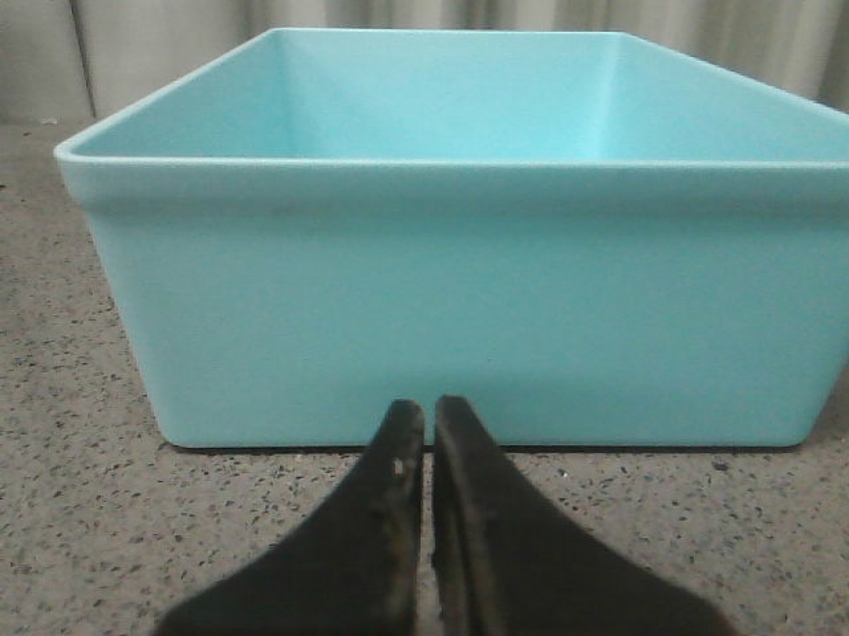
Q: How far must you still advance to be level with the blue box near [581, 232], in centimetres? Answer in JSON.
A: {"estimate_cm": 7.4}
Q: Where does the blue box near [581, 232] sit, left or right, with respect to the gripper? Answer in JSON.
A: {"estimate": "right"}
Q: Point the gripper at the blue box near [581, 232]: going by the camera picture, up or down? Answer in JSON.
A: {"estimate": "up"}
